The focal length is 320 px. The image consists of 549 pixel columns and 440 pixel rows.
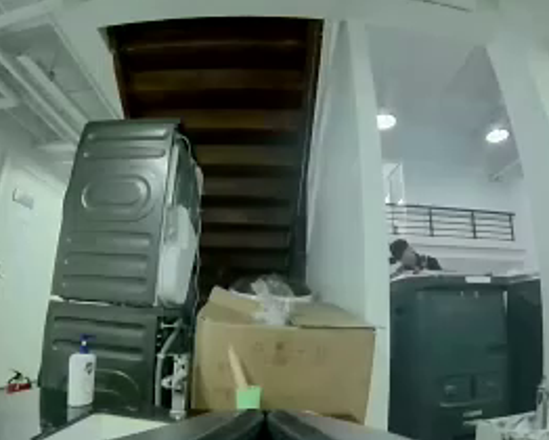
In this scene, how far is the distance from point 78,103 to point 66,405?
2565 mm

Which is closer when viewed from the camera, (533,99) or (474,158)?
(533,99)

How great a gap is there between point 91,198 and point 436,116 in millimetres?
5770

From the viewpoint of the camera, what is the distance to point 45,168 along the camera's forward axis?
2.95 m

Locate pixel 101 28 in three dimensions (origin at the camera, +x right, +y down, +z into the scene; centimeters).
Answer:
(-101.3, -116.8, 162.8)

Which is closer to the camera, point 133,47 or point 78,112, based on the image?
point 133,47

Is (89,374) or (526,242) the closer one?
(89,374)

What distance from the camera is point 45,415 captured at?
0.60 m

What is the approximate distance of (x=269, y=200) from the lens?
2594mm

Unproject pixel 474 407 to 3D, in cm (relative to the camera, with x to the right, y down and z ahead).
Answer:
(85.0, 76.5, 106.5)

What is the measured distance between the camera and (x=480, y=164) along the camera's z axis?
635.6cm

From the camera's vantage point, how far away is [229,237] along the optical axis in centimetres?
280.3

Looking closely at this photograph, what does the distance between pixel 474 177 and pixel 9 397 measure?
8106 millimetres

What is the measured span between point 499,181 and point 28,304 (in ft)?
28.95

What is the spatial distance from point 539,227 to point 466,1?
1206 mm

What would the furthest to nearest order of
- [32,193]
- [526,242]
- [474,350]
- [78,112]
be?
[526,242]
[32,193]
[78,112]
[474,350]

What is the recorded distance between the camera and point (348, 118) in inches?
60.50

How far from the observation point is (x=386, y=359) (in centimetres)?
106.5

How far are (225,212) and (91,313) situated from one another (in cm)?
165.5

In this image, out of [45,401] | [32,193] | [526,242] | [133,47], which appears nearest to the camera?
[45,401]

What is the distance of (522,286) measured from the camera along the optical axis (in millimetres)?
1390

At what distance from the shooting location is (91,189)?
128.3 centimetres

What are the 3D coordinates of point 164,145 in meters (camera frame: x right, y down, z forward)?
(-0.485, -0.336, 1.360)
